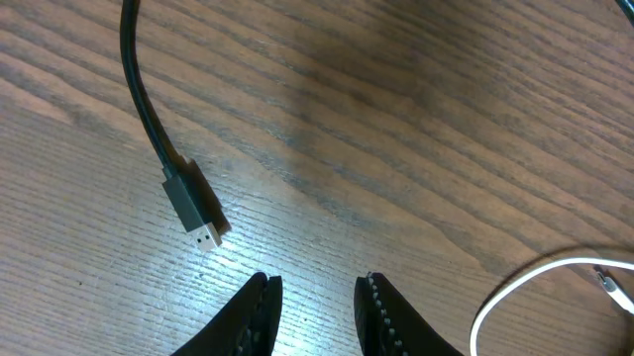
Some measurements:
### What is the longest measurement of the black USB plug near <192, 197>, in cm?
4.2 centimeters or so.

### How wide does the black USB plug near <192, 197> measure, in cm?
About 2.0 centimeters.

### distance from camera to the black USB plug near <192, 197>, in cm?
It's about 15.3 centimeters away.

